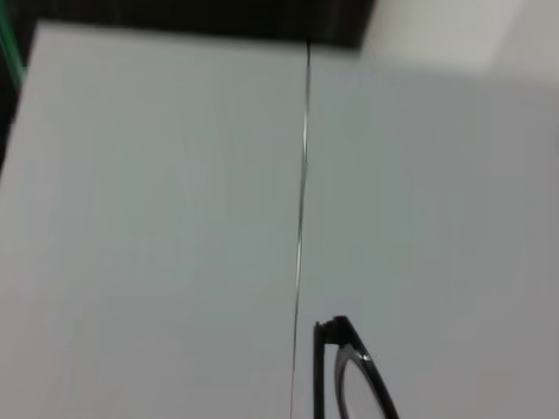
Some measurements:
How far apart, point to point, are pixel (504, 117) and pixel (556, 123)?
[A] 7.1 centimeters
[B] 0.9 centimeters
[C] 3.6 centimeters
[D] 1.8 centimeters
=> A
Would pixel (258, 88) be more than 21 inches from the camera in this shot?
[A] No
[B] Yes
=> B
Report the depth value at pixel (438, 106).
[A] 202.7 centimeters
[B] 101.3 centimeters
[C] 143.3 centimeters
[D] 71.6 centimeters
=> B
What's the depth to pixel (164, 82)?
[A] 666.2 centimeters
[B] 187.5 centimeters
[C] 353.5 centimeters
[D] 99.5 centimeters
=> D
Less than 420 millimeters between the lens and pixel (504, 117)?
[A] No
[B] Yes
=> A
